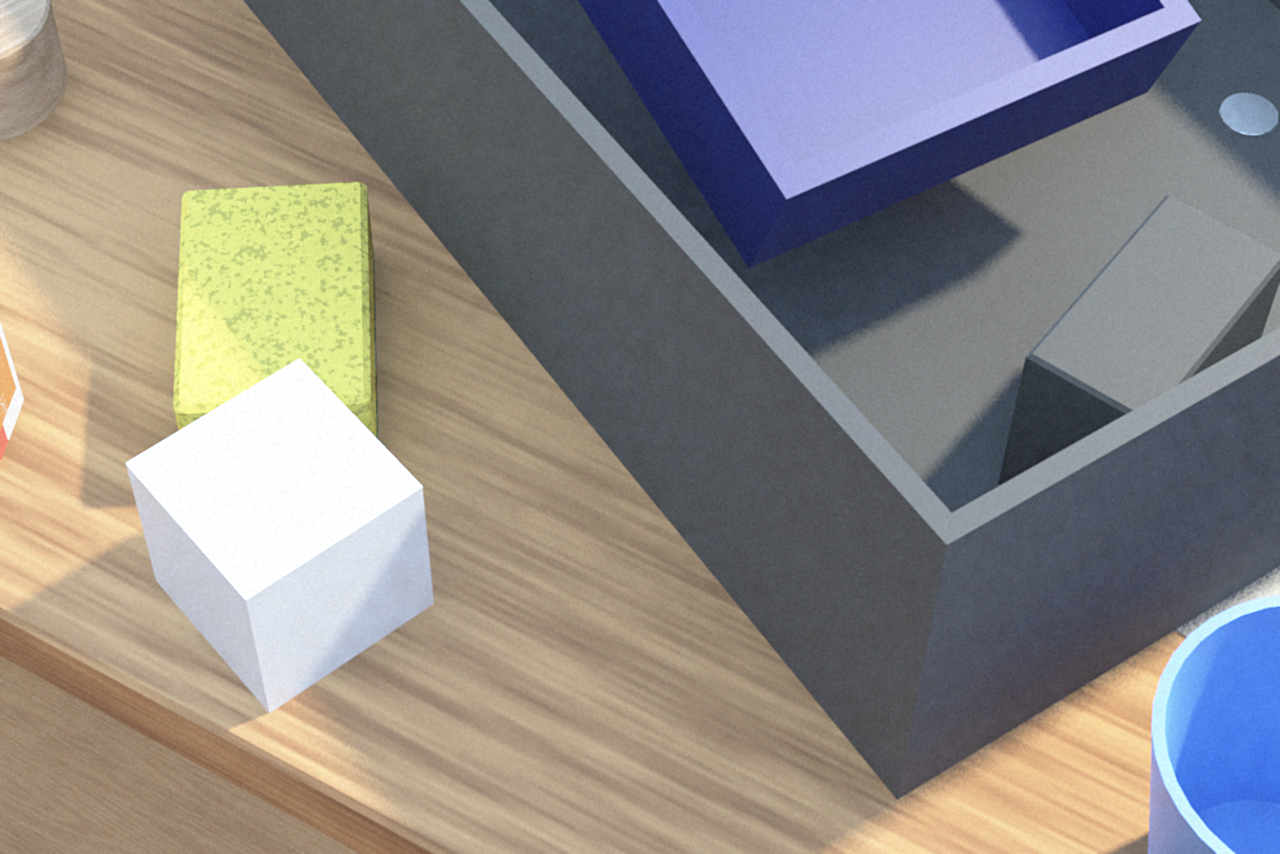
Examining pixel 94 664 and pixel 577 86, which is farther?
pixel 577 86

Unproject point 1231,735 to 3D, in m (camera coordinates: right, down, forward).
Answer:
(0.153, 0.080, 0.635)

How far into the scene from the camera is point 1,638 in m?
0.705

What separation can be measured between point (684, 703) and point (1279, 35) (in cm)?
33.2

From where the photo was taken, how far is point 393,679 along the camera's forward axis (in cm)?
68.0

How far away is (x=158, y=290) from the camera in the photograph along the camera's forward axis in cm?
76.5

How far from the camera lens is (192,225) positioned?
0.736 meters

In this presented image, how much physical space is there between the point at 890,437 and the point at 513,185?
135 mm

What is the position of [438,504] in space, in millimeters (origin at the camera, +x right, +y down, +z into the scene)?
(-59, 23, 716)

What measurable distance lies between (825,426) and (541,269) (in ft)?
0.482

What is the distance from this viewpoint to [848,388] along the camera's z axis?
0.740m

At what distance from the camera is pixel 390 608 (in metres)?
0.681

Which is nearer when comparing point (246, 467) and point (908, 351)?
point (246, 467)

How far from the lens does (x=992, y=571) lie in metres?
0.589

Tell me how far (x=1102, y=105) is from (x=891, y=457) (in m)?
0.201

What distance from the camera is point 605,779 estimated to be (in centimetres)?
66.2
